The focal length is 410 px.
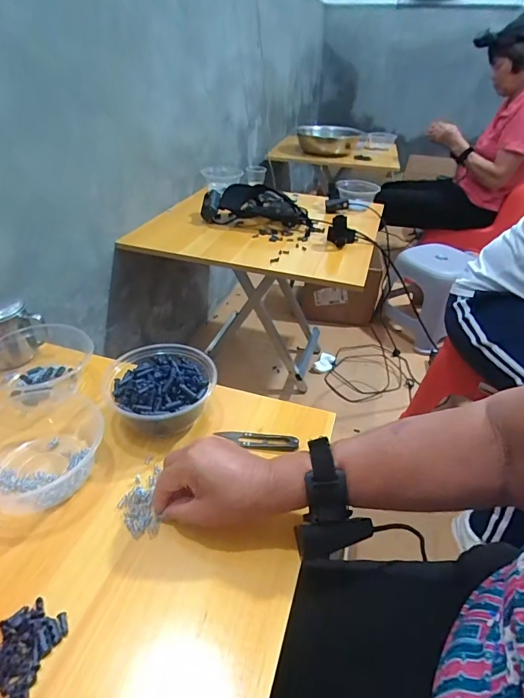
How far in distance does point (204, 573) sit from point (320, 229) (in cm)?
84.6

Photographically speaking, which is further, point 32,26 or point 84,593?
point 32,26

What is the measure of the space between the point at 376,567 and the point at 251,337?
1106 mm

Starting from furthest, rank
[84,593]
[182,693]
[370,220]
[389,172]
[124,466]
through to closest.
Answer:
[389,172]
[370,220]
[124,466]
[84,593]
[182,693]

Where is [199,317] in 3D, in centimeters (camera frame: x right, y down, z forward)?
(-22.4, -11.5, 146.7)

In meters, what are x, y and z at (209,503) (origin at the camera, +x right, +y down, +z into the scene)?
(-0.048, 0.140, 0.372)

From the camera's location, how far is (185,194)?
114.5 centimetres

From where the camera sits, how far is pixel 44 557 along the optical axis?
1.223 feet

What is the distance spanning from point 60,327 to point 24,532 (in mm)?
272

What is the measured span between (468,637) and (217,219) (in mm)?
955

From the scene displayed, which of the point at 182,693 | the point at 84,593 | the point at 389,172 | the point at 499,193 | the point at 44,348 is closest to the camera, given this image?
the point at 182,693

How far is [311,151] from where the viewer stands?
150.6 centimetres

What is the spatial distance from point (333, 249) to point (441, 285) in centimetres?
56.9

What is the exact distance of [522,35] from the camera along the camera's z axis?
108.8 centimetres

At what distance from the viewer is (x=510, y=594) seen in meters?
0.236

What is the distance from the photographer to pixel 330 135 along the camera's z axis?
58.97 inches

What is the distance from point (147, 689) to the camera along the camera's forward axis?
1.015 ft

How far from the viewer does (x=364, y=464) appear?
1.161 ft

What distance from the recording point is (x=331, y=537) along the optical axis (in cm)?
37.5

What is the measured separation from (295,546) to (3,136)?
72.1 cm

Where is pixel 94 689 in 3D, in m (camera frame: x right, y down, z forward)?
(-0.126, 0.255, 0.306)

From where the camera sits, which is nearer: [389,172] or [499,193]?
[499,193]

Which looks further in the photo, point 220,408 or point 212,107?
point 212,107
